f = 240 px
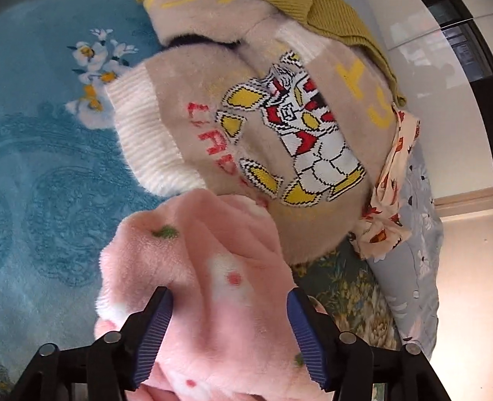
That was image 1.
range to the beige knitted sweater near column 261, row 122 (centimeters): 29
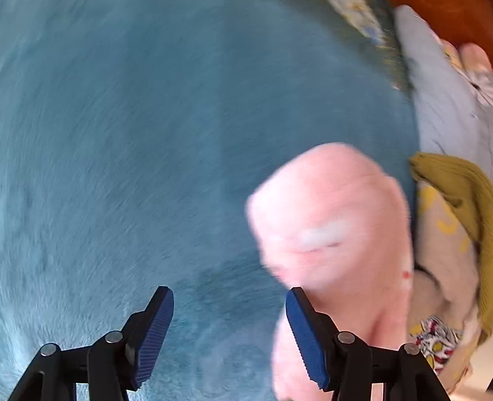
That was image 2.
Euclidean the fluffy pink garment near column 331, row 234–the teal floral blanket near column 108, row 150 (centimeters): 13
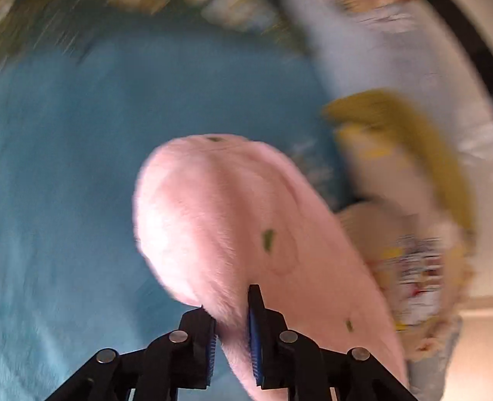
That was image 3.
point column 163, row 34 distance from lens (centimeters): 26
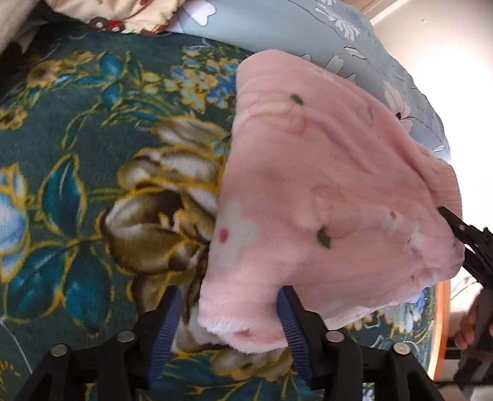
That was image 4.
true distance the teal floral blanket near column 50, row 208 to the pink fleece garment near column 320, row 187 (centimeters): 18
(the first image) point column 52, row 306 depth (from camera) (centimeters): 14
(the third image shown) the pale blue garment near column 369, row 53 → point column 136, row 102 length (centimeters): 49
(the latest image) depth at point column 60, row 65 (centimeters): 15
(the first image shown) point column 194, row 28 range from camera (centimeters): 22
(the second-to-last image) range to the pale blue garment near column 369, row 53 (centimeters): 40
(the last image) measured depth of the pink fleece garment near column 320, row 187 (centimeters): 14
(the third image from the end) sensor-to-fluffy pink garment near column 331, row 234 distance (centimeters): 12
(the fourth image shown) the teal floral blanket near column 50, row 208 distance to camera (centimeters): 12
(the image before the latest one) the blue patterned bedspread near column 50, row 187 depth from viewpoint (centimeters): 15
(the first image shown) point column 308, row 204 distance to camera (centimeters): 29
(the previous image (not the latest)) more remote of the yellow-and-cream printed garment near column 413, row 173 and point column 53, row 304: yellow-and-cream printed garment near column 413, row 173
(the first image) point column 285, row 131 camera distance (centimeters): 29
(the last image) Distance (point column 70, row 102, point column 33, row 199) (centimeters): 9
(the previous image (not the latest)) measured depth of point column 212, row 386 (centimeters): 17
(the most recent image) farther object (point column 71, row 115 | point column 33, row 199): point column 71, row 115
